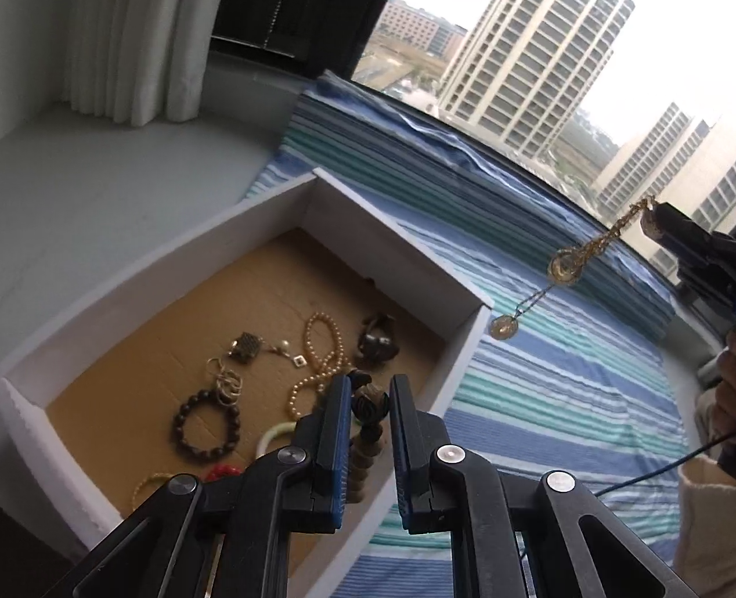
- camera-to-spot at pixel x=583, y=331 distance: 0.671 m
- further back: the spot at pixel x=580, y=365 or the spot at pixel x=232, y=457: the spot at pixel x=580, y=365
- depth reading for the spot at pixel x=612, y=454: 0.497 m
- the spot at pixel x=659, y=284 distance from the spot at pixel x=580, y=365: 0.478 m
